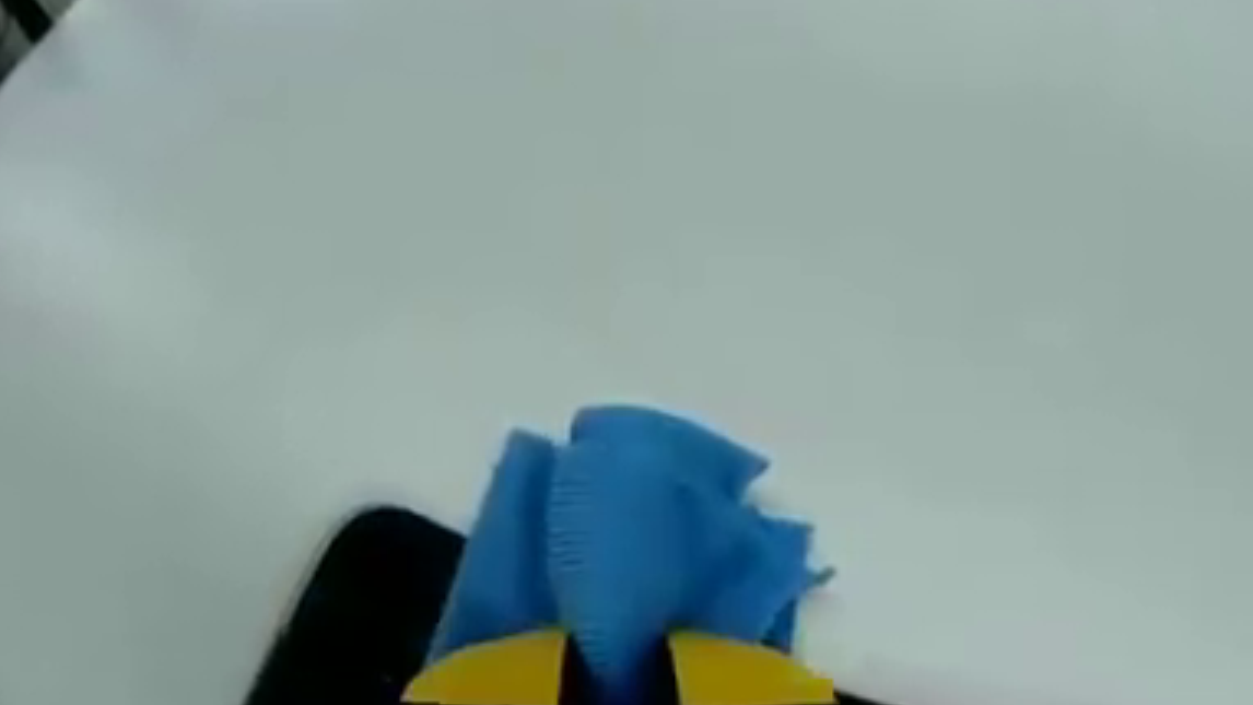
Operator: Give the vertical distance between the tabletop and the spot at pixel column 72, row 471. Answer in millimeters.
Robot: Approximately 0 millimetres
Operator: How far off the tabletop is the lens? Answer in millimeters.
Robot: Approximately 145 millimetres
